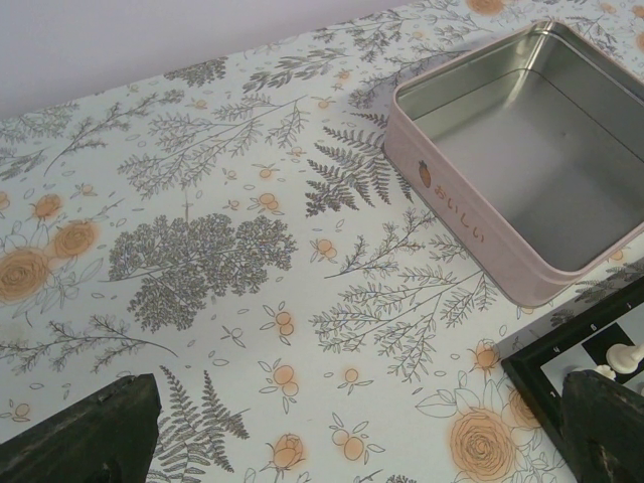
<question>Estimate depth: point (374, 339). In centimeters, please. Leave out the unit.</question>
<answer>29</answer>
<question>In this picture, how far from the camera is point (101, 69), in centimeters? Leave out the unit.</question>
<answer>39</answer>
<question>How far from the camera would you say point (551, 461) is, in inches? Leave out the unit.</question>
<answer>10</answer>
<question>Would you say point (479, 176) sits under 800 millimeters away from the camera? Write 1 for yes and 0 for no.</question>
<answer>1</answer>
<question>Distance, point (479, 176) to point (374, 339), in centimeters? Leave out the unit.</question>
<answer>16</answer>
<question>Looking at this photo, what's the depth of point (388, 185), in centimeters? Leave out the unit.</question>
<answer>34</answer>
